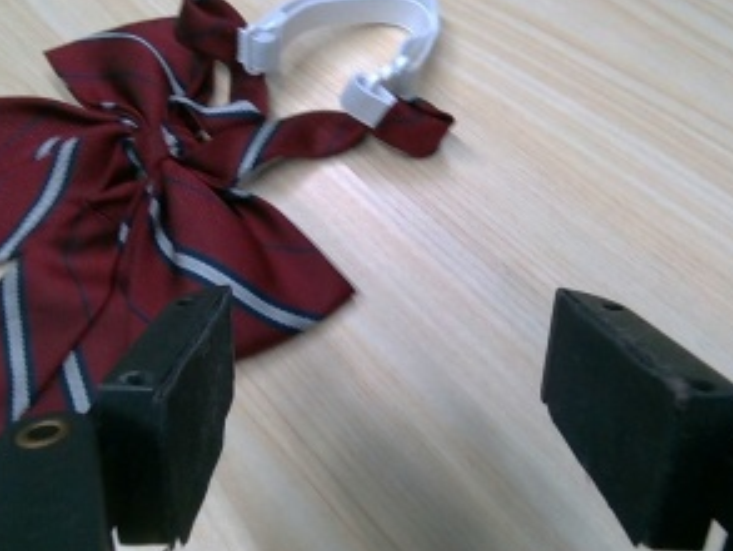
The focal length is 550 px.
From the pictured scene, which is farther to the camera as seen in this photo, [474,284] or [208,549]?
[474,284]

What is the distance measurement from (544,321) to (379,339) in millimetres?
43

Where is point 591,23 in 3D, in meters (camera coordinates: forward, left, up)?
(0.185, -0.075, 0.084)

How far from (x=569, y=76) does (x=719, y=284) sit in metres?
0.076

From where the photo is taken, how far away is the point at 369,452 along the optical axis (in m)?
0.129

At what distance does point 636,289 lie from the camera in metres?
0.145

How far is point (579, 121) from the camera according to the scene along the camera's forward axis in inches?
6.58

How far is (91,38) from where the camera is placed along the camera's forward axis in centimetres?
17.7

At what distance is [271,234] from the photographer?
148 millimetres

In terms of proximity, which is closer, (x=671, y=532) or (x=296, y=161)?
(x=671, y=532)

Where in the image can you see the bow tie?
(88,219)

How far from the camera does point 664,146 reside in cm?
16.2

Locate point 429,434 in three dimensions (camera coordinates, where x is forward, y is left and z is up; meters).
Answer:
(0.131, -0.015, -0.038)

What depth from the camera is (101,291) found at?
0.144m

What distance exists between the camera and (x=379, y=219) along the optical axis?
15.6cm

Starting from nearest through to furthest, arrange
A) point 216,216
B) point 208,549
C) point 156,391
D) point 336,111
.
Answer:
point 156,391
point 208,549
point 216,216
point 336,111

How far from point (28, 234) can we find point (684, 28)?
21.5 centimetres

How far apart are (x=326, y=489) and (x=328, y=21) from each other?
0.474 feet
